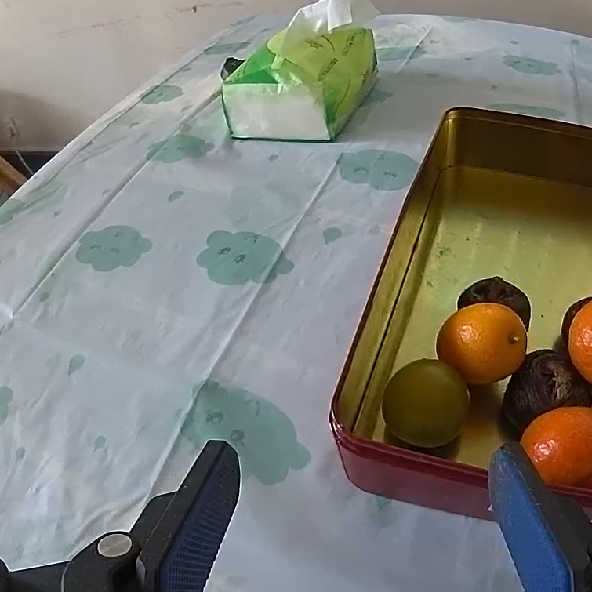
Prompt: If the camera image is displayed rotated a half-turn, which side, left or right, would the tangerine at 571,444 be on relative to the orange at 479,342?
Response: Left.

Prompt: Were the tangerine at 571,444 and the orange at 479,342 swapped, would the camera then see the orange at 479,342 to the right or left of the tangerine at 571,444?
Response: Right.

